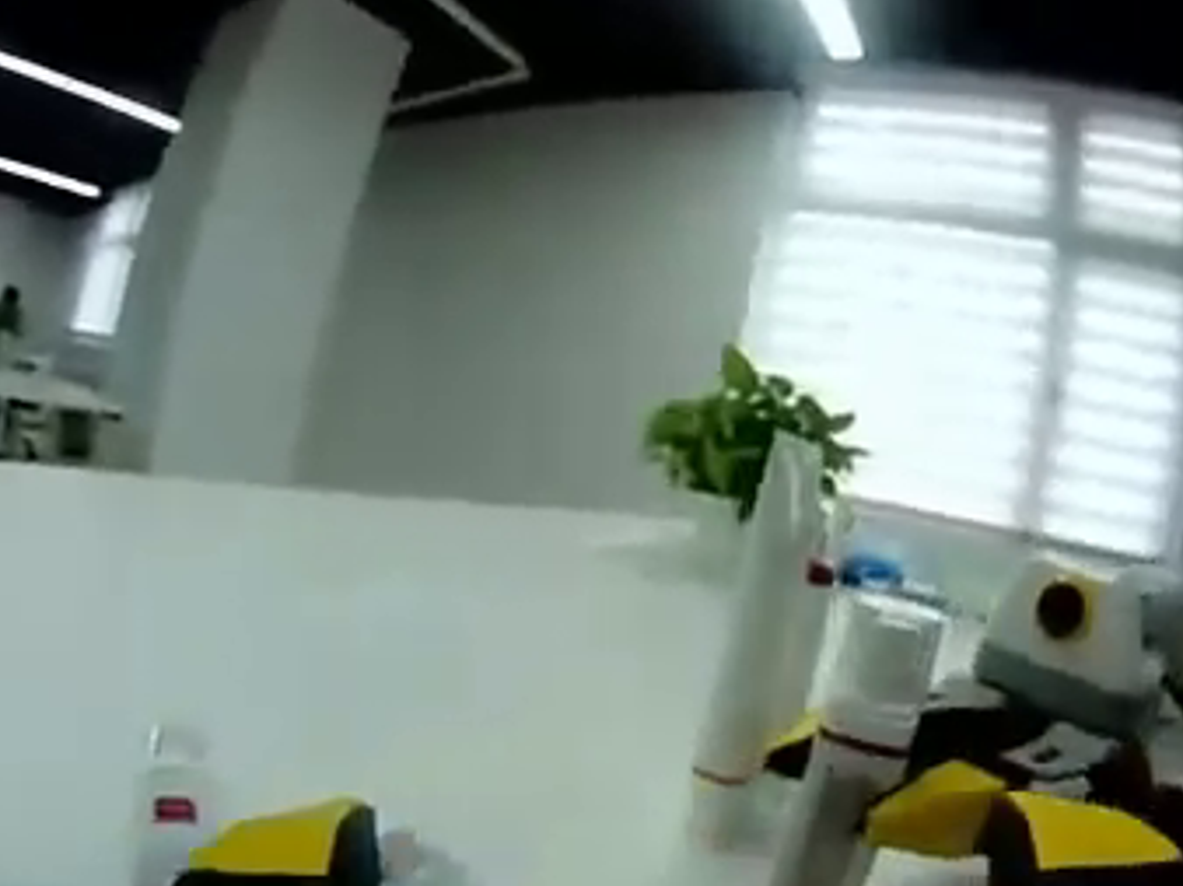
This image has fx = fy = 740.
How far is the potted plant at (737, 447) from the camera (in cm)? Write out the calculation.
Physical span ~ 30.2 cm
Endpoints: (681, 485), (815, 396)
Span in pixels = sqrt((815 - 681)**2 + (485 - 396)**2) = 161 px
Distance = focal length * physical span / span in pixels = 740 * 30.2 / 161 = 138.8 cm
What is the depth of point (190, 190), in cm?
251.0
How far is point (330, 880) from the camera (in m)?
0.080
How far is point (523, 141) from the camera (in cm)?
359.4
